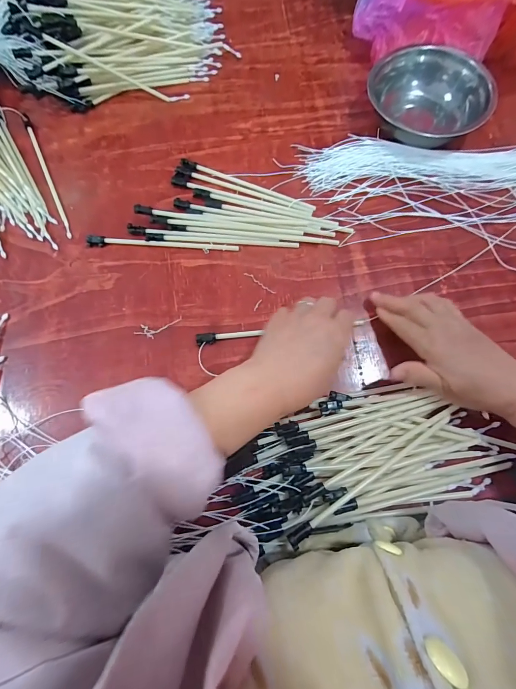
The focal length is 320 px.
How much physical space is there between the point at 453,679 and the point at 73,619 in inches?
7.66

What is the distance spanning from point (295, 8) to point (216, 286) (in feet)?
1.782

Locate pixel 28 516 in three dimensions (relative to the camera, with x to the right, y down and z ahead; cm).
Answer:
(-12.4, 9.3, 17.4)

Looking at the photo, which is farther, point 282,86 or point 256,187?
point 282,86

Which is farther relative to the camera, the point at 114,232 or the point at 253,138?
the point at 253,138

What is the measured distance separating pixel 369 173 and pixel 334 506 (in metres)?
0.421

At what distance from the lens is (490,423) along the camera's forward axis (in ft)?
1.149

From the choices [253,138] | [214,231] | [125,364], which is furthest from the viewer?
[253,138]

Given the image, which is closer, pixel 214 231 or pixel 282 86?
pixel 214 231

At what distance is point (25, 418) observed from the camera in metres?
0.368

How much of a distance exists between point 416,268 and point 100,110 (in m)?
0.528

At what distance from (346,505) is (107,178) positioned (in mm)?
517

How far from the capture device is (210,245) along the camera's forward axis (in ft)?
1.375

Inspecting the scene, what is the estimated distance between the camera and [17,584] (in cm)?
16.3

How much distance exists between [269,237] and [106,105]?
350 millimetres

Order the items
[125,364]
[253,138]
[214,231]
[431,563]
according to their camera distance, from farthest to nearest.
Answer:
[253,138] → [214,231] → [125,364] → [431,563]

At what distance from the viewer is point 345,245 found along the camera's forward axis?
0.423 m

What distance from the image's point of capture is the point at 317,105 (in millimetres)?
492

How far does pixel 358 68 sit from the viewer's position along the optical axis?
517mm

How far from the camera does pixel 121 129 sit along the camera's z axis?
1.611 ft

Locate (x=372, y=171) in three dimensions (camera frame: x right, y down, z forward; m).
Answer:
(0.159, -0.239, 0.444)

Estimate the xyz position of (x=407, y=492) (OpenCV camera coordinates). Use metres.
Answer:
(0.150, 0.149, 0.324)

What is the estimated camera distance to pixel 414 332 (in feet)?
1.104
